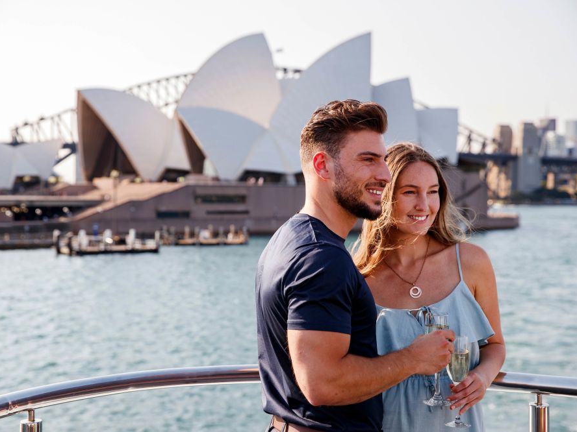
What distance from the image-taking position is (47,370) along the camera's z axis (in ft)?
37.4

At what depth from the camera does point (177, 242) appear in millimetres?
32625

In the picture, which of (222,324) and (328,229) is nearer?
(328,229)

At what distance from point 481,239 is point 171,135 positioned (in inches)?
903

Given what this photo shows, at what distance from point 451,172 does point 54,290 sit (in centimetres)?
2897

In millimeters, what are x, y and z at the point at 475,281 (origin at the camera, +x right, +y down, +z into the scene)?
(557, 197, 1937)

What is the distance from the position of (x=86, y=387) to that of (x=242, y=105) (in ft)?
137

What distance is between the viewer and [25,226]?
108ft

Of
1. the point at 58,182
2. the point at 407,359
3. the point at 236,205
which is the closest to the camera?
the point at 407,359

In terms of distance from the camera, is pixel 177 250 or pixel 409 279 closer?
pixel 409 279

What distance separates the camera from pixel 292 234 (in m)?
1.49

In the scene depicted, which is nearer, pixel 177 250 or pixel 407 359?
pixel 407 359

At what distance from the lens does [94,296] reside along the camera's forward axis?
18.3 metres

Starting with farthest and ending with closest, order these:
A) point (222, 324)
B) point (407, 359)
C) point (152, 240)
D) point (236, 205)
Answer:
point (236, 205), point (152, 240), point (222, 324), point (407, 359)

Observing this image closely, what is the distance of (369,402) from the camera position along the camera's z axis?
1.56m

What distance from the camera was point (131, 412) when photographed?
345 inches

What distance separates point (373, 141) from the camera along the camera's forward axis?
1.58 metres

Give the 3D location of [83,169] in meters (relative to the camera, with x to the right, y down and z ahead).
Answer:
(-15.31, -3.47, 48.20)

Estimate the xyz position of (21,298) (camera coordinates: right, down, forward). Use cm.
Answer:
(-749, 232, 1806)

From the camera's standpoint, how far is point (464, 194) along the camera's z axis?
152 ft

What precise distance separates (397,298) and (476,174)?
1876 inches

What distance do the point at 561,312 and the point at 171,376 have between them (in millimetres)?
16631

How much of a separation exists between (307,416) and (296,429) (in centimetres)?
6
